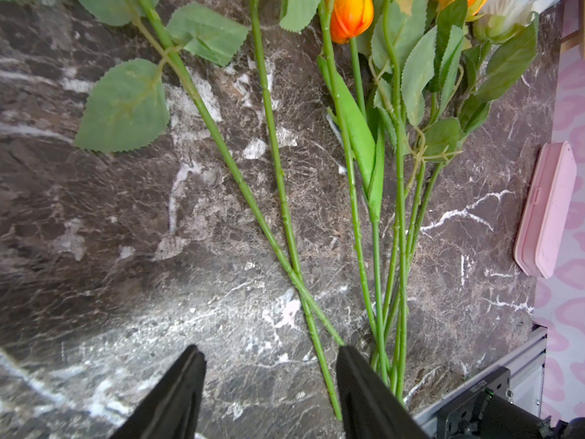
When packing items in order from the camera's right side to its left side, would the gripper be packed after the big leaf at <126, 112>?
No
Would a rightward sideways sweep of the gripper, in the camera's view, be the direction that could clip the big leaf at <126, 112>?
No
